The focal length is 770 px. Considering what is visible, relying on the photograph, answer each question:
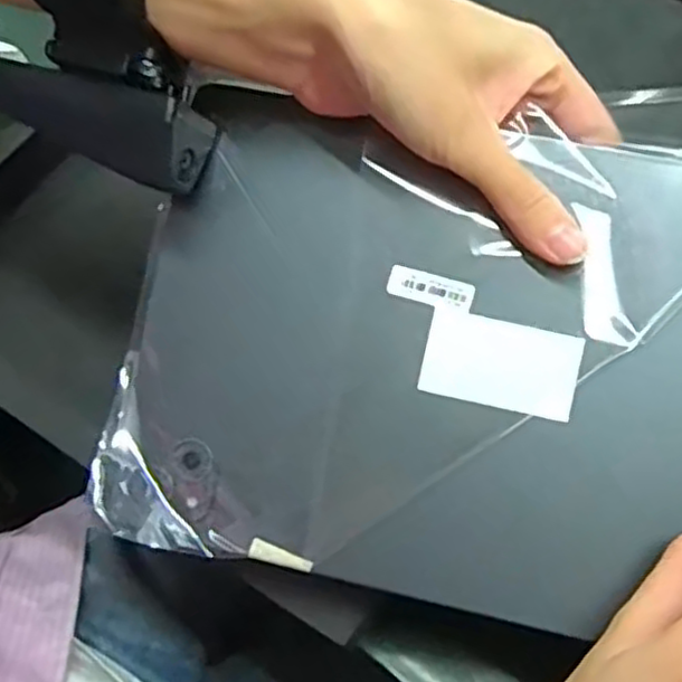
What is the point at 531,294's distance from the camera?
0.855ft

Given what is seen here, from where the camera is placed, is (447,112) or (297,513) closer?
(447,112)

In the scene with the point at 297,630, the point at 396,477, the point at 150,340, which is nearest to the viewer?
the point at 396,477

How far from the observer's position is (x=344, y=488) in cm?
27.1

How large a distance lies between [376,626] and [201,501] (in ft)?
0.339

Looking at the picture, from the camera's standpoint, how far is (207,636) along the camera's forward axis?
1.809 feet

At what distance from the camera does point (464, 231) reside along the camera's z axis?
0.864 feet

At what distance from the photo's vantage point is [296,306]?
28.8 centimetres

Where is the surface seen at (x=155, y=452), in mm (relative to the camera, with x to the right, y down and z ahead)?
(-68, 42, 289)

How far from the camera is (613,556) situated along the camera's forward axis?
247mm

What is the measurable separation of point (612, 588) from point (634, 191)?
0.441 feet

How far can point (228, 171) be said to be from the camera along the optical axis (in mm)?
295

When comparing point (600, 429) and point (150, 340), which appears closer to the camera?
point (600, 429)

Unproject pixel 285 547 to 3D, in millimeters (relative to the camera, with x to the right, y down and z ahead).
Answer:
(-20, 74, 274)

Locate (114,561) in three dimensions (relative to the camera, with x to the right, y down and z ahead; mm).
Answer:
(-152, 150, 525)

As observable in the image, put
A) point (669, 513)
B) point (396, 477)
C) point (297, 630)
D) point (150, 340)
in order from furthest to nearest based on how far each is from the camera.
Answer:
1. point (297, 630)
2. point (150, 340)
3. point (396, 477)
4. point (669, 513)

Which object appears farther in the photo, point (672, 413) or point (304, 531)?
point (304, 531)

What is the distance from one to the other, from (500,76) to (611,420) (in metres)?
0.122

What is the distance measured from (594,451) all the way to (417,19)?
148mm

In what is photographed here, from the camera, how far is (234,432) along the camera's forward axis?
28.6cm

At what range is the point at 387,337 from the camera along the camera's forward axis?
10.83 inches

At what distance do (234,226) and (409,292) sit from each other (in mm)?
72
